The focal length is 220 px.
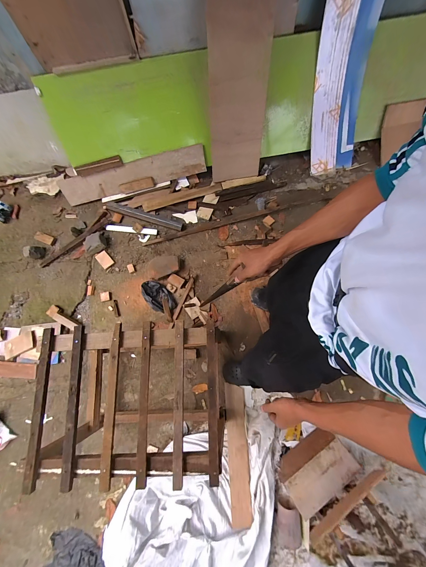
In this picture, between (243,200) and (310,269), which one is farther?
(243,200)

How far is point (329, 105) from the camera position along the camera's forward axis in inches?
57.82

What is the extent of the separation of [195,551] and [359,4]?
2855 mm

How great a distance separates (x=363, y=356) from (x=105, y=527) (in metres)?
1.62

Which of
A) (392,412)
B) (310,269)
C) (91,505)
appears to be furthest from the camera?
(91,505)

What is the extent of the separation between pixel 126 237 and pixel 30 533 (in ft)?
5.49

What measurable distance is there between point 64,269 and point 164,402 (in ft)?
3.54

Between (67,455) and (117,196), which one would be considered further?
(117,196)

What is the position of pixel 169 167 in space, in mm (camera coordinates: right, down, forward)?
(-298, -788, 1518)

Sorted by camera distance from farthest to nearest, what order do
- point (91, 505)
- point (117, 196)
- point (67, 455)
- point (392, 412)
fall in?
point (117, 196), point (91, 505), point (67, 455), point (392, 412)

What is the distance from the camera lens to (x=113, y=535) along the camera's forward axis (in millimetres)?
1116

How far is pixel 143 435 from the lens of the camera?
79.6 centimetres

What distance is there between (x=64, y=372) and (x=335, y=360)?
1.52 metres

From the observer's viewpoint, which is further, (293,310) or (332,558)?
(332,558)

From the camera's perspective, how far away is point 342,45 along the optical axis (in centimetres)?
131.3

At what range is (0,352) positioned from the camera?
1.35m

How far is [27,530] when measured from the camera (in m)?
1.18

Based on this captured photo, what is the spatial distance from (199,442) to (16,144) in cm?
216.3

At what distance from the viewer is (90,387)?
1154mm

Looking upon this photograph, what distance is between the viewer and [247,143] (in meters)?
1.51

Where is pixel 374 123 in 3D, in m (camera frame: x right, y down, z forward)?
(1.187, -1.178, 1.606)

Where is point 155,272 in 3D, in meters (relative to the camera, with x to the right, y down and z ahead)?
(-0.358, -0.070, 1.393)

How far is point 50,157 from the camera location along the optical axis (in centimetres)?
160.0
